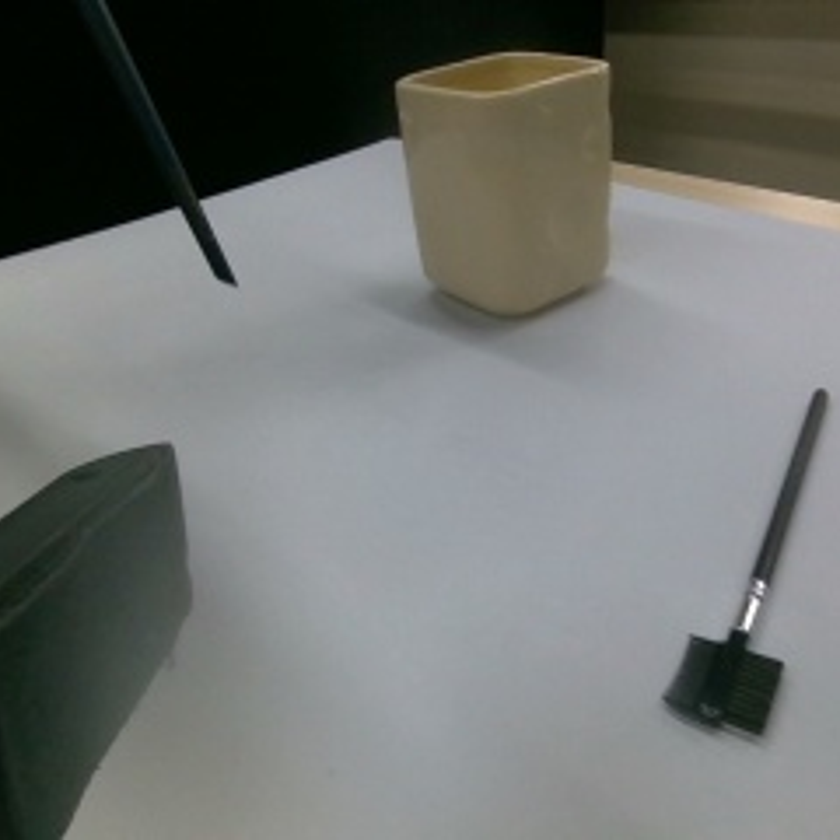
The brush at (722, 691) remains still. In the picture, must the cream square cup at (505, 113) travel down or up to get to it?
down

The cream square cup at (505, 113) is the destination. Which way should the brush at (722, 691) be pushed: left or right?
left

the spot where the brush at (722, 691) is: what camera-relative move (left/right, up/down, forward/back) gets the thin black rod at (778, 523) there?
left: 3.4 cm, down: 3.7 cm and back: 4.9 cm

